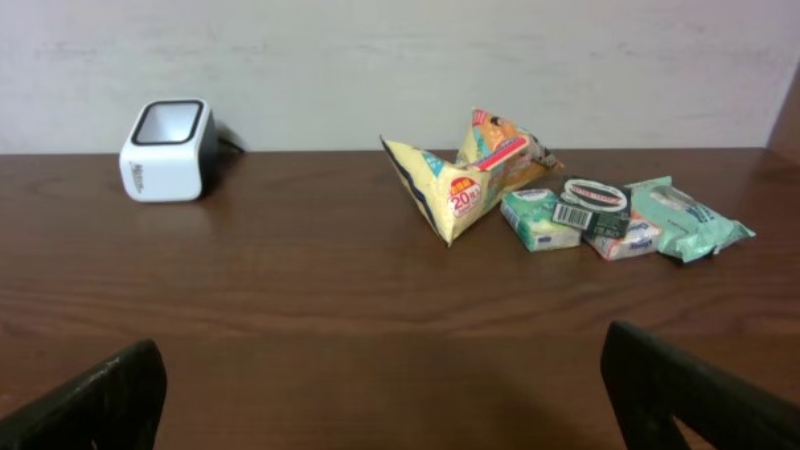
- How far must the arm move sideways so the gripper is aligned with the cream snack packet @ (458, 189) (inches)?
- Looks like 3.1 inches right.
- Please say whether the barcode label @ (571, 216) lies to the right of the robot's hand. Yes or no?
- yes
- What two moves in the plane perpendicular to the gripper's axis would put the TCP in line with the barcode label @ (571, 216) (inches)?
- To center the barcode label @ (571, 216) on the tool axis, the gripper moves 7.1 inches right and 3.7 inches down.
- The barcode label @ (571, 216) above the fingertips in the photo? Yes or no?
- Yes.
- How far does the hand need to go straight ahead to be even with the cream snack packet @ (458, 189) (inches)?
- The cream snack packet @ (458, 189) is 12.4 inches ahead.
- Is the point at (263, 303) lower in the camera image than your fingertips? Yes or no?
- No.
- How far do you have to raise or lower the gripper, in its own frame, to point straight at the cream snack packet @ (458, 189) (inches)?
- The up/down move of the end effector in its own frame that lines it up with the cream snack packet @ (458, 189) is 3.1 inches down.
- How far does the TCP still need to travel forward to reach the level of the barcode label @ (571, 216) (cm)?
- Looks like 28.6 centimeters.
